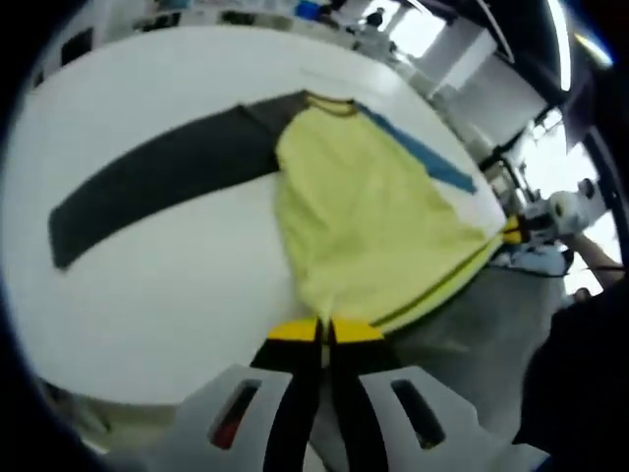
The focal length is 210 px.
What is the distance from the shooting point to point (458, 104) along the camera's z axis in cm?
320.1

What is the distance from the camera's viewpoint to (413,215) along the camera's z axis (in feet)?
0.940

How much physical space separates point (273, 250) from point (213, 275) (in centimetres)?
6.0

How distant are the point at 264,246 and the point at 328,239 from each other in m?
0.064

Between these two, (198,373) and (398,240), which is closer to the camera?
(198,373)

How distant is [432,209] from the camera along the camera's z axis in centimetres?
31.9

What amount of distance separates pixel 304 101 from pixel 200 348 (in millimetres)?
386

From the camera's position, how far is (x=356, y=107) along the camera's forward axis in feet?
1.271

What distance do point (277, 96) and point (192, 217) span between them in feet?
0.868

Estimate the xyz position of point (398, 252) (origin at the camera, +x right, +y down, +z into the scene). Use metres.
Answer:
(0.089, 0.026, 0.236)

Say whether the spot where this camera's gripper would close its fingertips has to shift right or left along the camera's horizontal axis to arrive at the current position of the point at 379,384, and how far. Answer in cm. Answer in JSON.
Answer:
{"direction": "right", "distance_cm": 2.1}

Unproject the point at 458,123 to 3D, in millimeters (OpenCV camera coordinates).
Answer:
(2891, -2272, 3345)

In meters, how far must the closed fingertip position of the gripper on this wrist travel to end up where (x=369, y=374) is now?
0.069

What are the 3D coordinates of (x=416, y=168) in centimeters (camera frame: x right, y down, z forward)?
(17.8, -11.7, 36.1)

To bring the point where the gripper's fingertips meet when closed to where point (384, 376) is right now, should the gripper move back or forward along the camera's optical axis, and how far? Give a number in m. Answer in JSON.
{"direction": "back", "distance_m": 0.068}

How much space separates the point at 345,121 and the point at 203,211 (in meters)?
0.293

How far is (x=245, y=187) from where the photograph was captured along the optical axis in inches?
8.10

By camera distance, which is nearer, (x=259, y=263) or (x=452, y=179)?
(x=259, y=263)

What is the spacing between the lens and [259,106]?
276mm

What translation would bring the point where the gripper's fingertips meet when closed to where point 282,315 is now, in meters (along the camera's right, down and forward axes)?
(-0.032, 0.022, 0.040)

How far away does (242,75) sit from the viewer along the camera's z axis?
0.311m

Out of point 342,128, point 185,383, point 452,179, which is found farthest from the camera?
point 452,179

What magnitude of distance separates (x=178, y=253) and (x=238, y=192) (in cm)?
8.7

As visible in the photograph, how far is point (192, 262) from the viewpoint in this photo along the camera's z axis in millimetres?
151

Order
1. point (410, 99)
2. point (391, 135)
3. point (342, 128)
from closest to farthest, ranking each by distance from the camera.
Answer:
point (342, 128)
point (391, 135)
point (410, 99)

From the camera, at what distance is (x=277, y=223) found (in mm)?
202

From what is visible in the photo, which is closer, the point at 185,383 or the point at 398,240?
the point at 185,383
